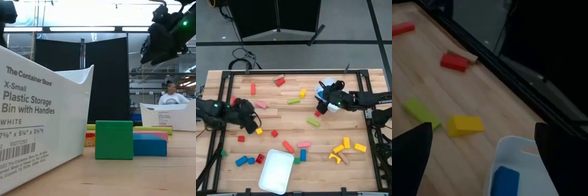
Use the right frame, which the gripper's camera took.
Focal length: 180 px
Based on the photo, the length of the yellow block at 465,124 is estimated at 2.6 in.
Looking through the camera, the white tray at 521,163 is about 11.1 in away.
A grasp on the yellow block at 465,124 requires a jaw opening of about 1.3 in.
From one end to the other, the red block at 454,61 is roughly 2.4 in.
